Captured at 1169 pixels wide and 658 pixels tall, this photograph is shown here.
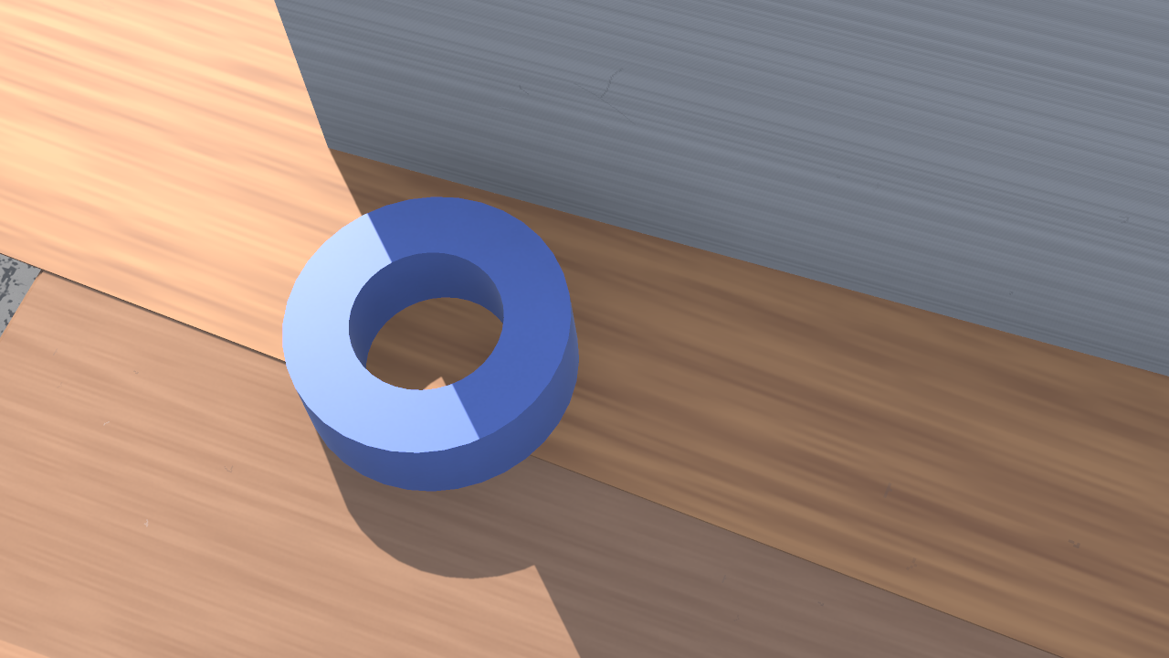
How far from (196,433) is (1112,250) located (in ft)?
0.623

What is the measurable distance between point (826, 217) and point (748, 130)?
0.029 meters

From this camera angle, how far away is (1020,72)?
0.304m

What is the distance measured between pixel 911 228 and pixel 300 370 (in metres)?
0.126

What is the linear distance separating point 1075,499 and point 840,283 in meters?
0.066

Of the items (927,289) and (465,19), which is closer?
(465,19)

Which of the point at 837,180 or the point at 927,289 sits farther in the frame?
the point at 927,289

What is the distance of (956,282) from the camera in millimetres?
369

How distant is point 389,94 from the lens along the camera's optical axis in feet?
1.263

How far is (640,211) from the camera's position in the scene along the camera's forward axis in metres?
0.390

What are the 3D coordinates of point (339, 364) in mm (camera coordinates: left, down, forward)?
(50, 7, 366)

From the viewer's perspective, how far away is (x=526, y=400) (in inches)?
14.13

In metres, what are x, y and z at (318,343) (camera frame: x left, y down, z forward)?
(0.054, 0.003, 0.369)

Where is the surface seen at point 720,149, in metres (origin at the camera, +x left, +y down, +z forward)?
(-0.027, -0.035, 0.358)

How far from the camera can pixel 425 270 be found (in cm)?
38.3

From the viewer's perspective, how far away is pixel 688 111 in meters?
0.350

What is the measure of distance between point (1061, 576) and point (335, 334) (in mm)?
152

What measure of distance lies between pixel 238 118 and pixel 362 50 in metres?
0.060

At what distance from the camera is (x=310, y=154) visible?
16.34 inches

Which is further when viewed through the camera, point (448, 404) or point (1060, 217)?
point (448, 404)

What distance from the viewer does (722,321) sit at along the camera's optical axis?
0.385 meters
